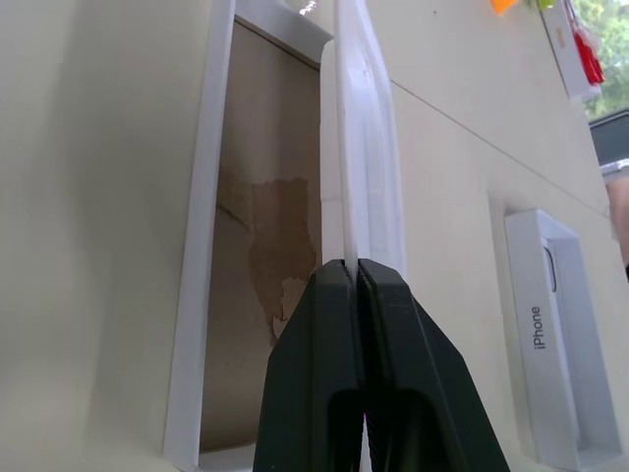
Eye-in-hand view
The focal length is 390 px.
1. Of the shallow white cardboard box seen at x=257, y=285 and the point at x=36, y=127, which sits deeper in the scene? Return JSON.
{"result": "shallow white cardboard box seen at x=257, y=285"}
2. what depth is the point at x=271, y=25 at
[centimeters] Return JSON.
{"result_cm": 16.2}
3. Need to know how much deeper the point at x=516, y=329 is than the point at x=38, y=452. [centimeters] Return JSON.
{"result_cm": 18.7}
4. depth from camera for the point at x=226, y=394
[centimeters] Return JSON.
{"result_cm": 12.0}
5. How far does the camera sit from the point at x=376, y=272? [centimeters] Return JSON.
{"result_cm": 8.3}
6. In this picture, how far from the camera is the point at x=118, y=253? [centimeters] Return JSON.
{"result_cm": 10.7}
